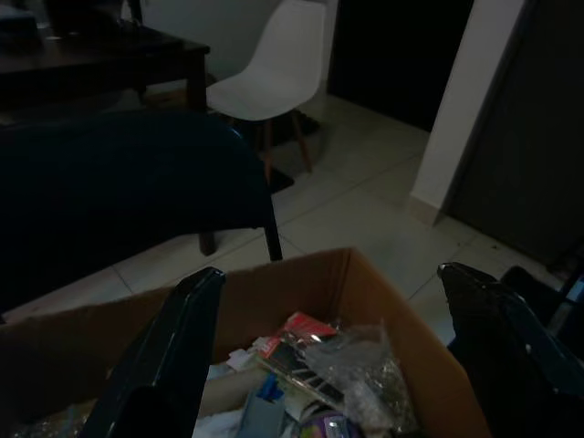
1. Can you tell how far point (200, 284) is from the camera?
3.6 inches
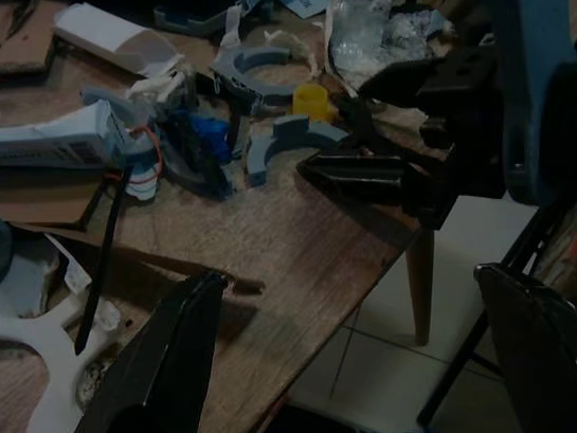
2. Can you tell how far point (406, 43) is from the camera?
12.4 inches
